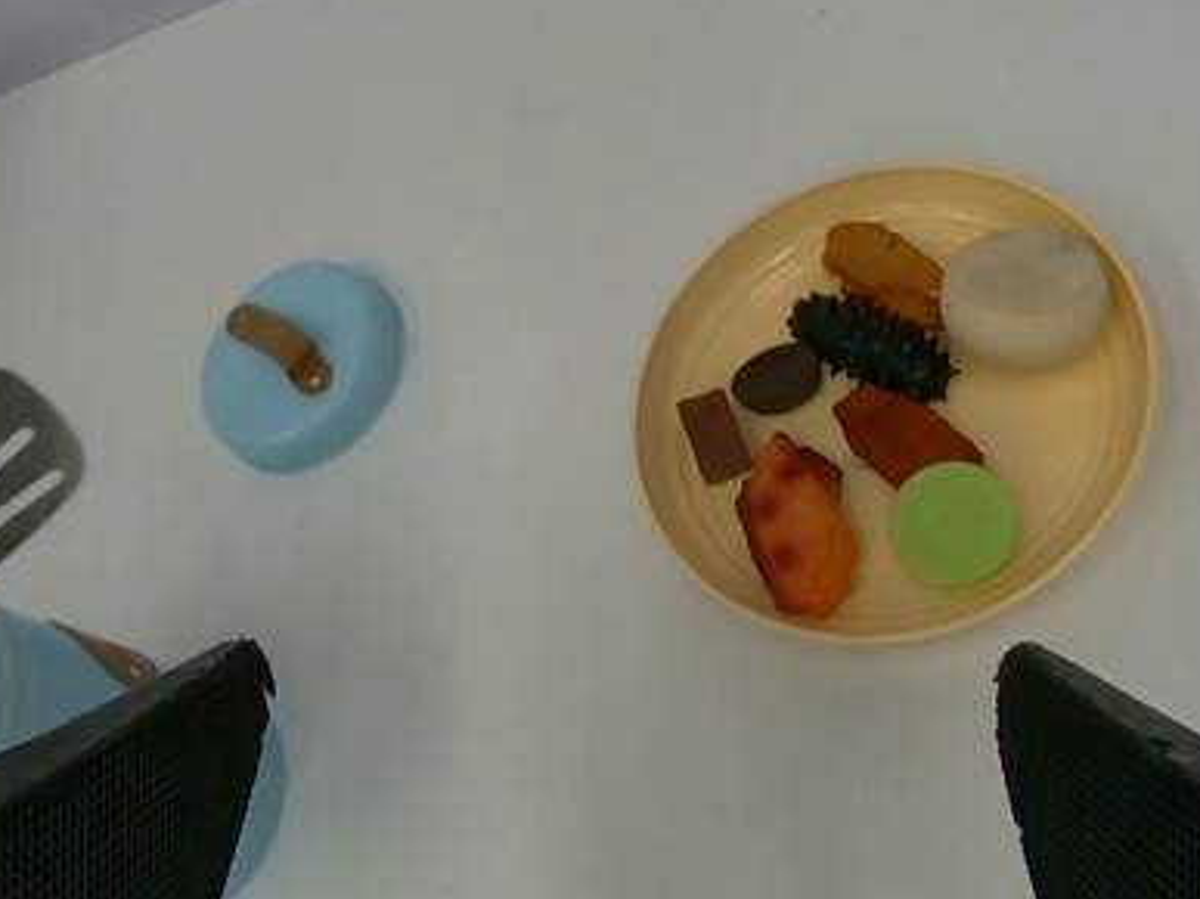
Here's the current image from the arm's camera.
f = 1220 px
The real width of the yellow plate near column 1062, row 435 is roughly 7.8 inches.
